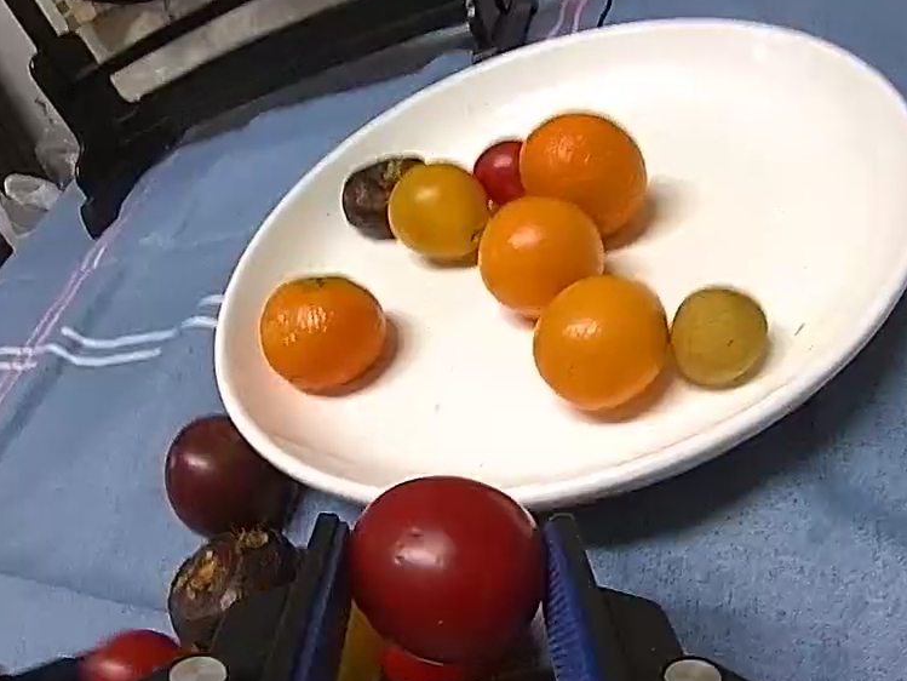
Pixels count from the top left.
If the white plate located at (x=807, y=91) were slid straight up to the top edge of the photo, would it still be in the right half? Yes.
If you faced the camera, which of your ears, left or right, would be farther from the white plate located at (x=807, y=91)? Right.
